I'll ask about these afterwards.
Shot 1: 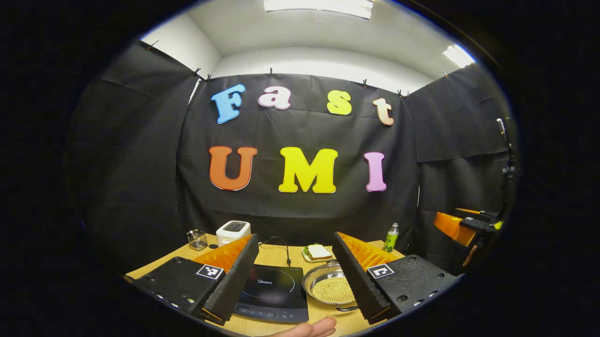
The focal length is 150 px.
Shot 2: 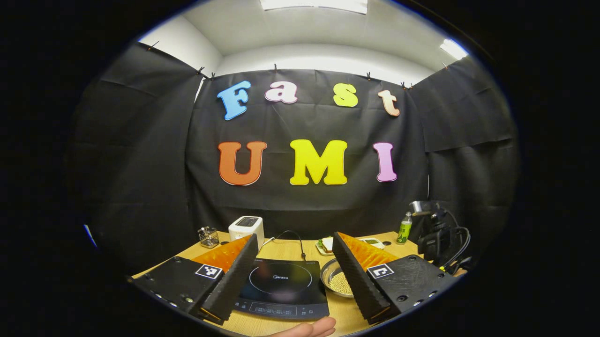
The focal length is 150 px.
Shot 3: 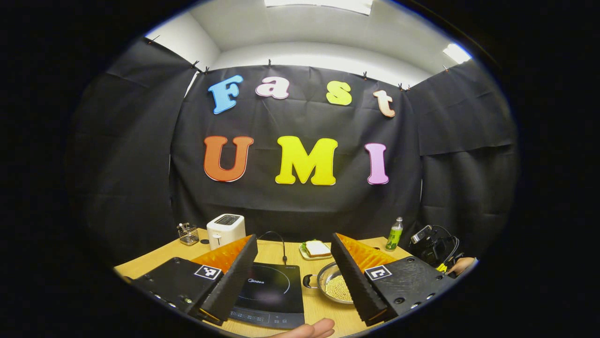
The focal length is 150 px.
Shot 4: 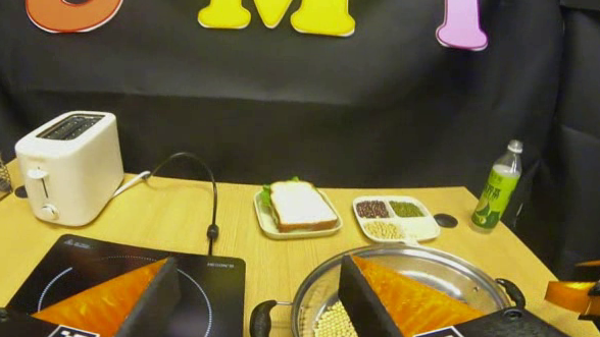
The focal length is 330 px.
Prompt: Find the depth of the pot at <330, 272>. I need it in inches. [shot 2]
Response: 14.8 in

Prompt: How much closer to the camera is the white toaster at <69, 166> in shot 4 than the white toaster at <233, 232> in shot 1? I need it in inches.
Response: 6.4 in

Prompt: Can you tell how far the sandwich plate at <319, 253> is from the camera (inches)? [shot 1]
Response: 24.7 in

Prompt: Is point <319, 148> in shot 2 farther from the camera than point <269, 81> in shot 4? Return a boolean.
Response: true

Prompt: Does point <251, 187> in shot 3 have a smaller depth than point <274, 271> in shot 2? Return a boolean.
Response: false

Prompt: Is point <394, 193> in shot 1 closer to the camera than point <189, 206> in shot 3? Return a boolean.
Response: false

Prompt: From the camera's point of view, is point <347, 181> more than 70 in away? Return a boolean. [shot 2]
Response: false

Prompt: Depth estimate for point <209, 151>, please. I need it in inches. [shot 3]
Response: 30.6 in

